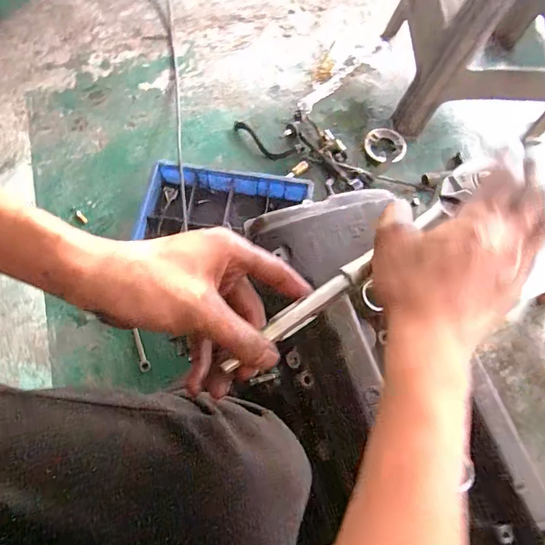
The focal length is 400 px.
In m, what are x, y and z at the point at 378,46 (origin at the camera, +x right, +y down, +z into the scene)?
(0.370, -0.799, 1.400)

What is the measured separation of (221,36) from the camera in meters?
1.415

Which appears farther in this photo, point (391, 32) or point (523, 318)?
point (391, 32)

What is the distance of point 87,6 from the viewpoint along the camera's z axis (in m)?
1.462

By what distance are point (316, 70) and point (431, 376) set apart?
1377mm

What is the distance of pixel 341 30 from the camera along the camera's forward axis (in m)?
1.447

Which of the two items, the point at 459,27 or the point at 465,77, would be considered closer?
the point at 459,27

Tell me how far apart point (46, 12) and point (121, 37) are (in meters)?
0.368

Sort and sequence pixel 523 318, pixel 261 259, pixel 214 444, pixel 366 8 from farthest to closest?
pixel 366 8
pixel 523 318
pixel 214 444
pixel 261 259

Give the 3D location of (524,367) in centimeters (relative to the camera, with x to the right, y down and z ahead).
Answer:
(62.1, 23.2, 105.5)

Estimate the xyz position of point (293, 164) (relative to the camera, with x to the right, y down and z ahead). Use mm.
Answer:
(60, -340, 1236)

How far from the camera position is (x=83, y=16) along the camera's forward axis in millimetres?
1470

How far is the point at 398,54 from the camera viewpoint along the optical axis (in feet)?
4.596

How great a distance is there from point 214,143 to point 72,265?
1.130 meters

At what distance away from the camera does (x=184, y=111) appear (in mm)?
1285

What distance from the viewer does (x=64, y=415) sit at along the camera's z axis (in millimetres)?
303

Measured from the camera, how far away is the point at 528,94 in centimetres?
113.9

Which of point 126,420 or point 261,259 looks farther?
point 126,420

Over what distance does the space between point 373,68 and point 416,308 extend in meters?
1.385

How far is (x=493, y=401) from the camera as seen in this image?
16.16 inches

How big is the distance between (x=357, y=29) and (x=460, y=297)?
1.537 metres

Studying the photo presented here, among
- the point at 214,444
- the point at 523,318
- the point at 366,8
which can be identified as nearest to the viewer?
the point at 214,444

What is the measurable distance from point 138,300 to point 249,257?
73 millimetres
